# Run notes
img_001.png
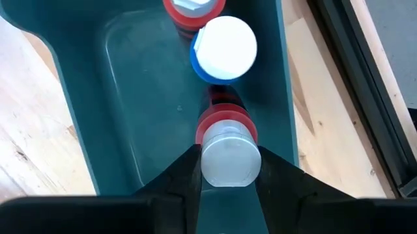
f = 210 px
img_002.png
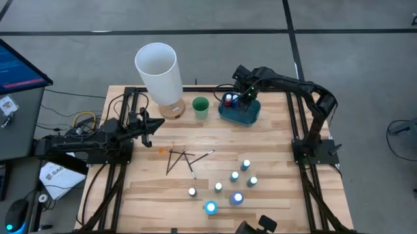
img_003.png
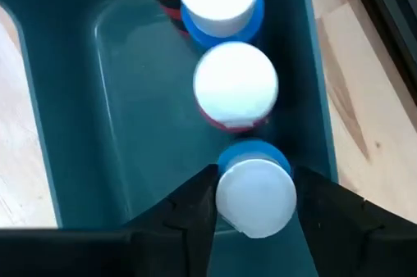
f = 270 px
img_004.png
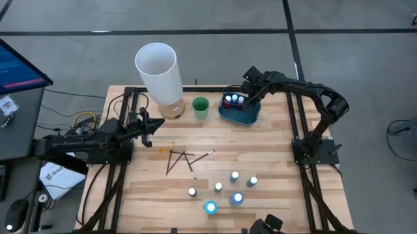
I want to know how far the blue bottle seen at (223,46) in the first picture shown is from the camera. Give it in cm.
9.3
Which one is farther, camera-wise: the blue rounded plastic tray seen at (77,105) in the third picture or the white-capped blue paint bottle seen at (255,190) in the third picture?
blue rounded plastic tray
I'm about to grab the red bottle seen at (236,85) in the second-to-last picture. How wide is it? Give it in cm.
2.8
